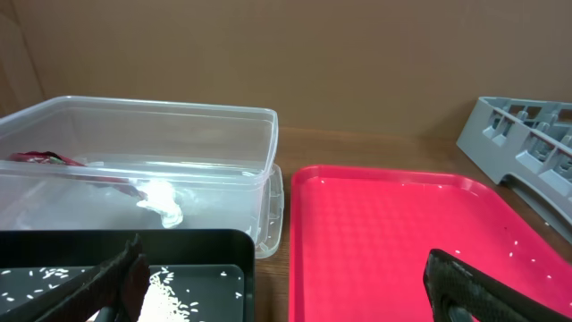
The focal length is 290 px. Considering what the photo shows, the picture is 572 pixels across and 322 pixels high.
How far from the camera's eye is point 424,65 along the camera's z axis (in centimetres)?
55.3

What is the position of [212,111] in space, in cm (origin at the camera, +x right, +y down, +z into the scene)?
(-10.4, -7.2, 40.9)

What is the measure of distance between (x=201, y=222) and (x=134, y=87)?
1.378 feet

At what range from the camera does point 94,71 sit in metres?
0.583

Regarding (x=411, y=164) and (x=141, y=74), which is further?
(x=141, y=74)

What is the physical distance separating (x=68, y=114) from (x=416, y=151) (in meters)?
0.583

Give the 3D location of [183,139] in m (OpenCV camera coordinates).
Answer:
(-0.153, -0.033, 0.433)

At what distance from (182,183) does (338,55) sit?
41.6 cm

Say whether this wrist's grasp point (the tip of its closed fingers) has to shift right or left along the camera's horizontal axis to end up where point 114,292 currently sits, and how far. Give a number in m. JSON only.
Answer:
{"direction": "left", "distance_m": 0.046}

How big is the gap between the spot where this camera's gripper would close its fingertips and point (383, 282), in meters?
0.237

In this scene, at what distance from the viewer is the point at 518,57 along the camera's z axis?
1.762 feet

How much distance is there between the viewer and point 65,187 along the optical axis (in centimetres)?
27.8

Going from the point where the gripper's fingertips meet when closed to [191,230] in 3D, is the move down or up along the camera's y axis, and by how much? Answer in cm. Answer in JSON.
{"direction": "down", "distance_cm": 3.2}

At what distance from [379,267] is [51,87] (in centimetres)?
71.7

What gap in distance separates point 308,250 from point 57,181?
25.6 cm

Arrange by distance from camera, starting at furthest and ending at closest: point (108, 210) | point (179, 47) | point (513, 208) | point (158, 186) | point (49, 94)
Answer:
point (49, 94) > point (179, 47) > point (513, 208) > point (108, 210) > point (158, 186)

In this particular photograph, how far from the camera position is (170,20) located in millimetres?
530

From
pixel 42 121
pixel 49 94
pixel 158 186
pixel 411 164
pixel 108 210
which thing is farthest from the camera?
pixel 49 94

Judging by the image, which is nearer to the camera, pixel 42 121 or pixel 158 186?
pixel 158 186

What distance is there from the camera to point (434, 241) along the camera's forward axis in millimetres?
346

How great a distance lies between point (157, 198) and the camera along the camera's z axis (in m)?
0.286

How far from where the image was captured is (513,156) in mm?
448

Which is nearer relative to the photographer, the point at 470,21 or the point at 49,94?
the point at 470,21

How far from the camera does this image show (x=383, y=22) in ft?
1.710

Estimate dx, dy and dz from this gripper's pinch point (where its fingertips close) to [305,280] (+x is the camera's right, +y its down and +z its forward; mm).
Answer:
(20, 84, 192)

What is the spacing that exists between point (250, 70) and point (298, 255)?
392mm

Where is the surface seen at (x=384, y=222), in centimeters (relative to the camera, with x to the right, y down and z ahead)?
(12.6, 7.7, 36.9)
